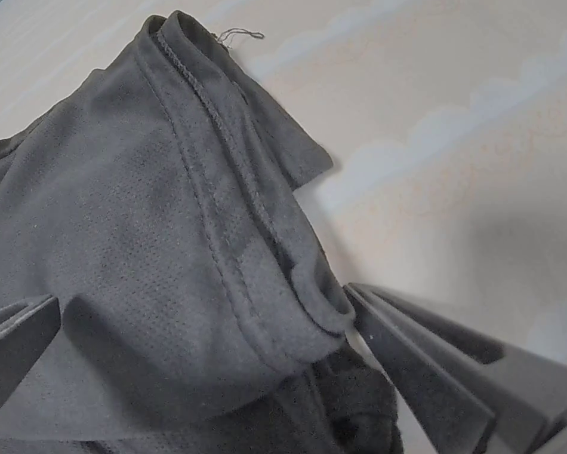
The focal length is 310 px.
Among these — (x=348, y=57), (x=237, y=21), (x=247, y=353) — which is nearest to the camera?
(x=247, y=353)

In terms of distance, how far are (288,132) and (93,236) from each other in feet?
0.278

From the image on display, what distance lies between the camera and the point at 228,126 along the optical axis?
107 mm

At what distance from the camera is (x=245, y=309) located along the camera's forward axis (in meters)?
0.081

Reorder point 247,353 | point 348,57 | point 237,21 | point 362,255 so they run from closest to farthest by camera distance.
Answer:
point 247,353 < point 362,255 < point 348,57 < point 237,21

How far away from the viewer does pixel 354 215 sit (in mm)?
111

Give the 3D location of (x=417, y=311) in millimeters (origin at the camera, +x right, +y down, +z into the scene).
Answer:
(36, 23, 84)

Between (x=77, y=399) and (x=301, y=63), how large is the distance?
167 mm

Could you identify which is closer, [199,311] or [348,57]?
[199,311]

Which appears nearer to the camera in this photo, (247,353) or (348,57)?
(247,353)

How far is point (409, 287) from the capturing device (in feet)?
0.327

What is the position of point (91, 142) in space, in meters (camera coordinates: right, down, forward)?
(-0.090, -0.037, 0.123)

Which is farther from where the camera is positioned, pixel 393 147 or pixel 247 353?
pixel 393 147

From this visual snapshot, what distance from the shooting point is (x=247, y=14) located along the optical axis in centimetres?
16.2

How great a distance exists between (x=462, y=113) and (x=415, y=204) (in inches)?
1.64

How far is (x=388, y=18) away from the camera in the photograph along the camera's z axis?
5.23 inches

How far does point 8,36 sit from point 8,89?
0.960 feet

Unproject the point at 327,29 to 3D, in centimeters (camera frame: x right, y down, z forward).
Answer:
(2.8, -9.8, 14.1)

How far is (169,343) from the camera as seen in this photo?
86 mm

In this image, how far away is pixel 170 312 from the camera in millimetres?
88

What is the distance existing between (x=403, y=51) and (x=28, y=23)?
605mm

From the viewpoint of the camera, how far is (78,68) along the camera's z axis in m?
0.203

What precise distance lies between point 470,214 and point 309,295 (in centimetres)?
6.1
